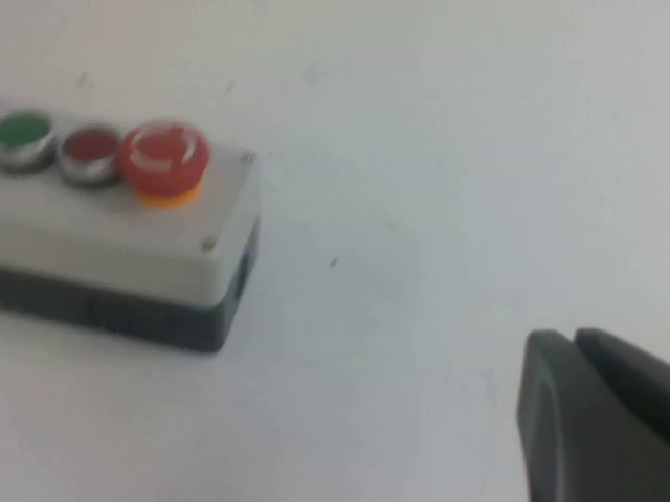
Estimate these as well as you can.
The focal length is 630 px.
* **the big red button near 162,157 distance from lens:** 10.7 inches.
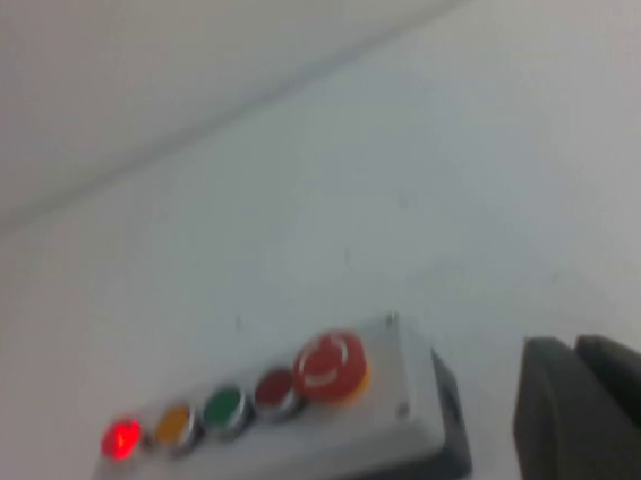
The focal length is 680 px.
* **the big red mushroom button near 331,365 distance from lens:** 12.7 inches.
